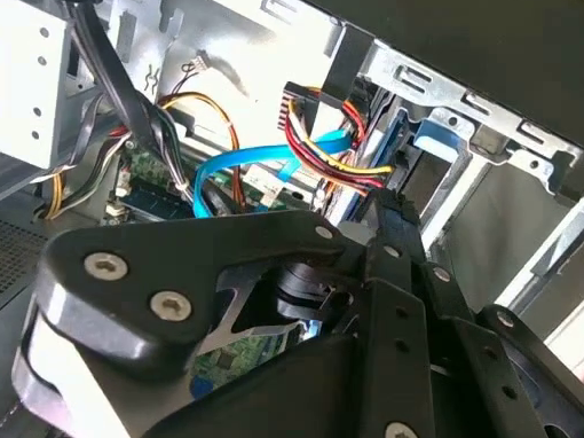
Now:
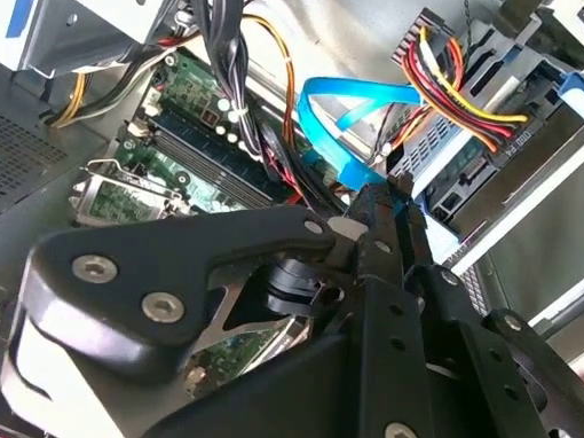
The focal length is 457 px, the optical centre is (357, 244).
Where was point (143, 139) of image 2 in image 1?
[122, 216]
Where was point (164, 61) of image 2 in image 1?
[124, 146]
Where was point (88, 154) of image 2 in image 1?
hidden
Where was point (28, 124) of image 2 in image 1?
[23, 222]
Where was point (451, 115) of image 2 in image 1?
[326, 175]
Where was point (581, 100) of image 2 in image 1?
[431, 144]
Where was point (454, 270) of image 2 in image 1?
hidden
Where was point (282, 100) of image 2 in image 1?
hidden
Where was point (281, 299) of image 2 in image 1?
on the gripper
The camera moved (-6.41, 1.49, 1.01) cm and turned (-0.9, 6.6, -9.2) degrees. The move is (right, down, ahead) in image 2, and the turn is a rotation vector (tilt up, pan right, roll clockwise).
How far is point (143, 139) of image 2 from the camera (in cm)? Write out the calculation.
Match in image 1: (122, 216)
Lens distortion: small
Without the rotation = (122, 216) rotated by (0.9, -6.6, 9.2) degrees = (60, 162)
Shift in x = 60 - 143 = -83 px
Pixels from centre = 60 - 357 = -297 px
Depth = (focal length * move right - pixels from centre * move ahead) / shift = (457 * (-6.41) - (-297) * 1.01) / (-83) = (-2929.37 - (-299.97)) / (-83) = -2629.4 / (-83) = 31.7 cm
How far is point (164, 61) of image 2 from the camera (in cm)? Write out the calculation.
Match in image 1: (124, 146)
Lens distortion: small
Without the rotation = (124, 146) rotated by (0.9, -6.6, 9.2) degrees = (74, 89)
Shift in x = 74 - 164 = -90 px
Pixels from centre = 74 - 357 = -283 px
Depth = (focal length * move right - pixels from centre * move ahead) / shift = (457 * (-6.41) - (-283) * 1.01) / (-90) = (-2929.37 - (-285.83)) / (-90) = -2643.54 / (-90) = 29.4 cm
